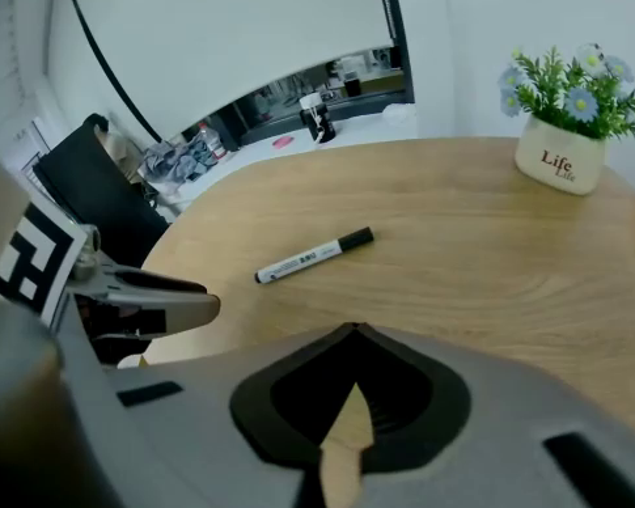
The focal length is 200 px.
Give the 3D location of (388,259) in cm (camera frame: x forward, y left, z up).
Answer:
(19.1, -7.0, -0.7)

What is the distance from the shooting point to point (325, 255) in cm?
21.5

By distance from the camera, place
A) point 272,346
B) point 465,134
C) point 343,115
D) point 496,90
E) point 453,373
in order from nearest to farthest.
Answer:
point 453,373, point 272,346, point 496,90, point 465,134, point 343,115

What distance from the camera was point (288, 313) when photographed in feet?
0.671

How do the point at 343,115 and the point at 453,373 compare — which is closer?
the point at 453,373

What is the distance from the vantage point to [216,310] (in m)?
0.176

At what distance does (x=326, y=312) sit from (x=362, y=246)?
79mm

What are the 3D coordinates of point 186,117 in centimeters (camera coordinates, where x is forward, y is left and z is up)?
(86.1, 74.9, 69.9)

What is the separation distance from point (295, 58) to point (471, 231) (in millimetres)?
677

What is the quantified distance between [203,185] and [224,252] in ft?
2.556

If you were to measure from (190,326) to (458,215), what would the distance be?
0.282 m

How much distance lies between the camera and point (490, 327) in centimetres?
11.6

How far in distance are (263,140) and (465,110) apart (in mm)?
877

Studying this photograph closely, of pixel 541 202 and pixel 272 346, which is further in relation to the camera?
pixel 541 202

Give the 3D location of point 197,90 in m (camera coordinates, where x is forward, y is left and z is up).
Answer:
(0.690, 0.597, 0.711)

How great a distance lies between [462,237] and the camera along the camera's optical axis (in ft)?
0.546

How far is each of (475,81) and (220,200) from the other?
63.0 cm

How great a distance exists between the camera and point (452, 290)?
0.481 feet

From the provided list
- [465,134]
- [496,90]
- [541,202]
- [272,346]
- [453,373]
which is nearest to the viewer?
[453,373]

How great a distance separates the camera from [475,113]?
27.9 cm

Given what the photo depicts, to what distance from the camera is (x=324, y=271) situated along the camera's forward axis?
0.216 m

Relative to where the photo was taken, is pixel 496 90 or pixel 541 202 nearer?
pixel 541 202

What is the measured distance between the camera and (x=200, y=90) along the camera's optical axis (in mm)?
681
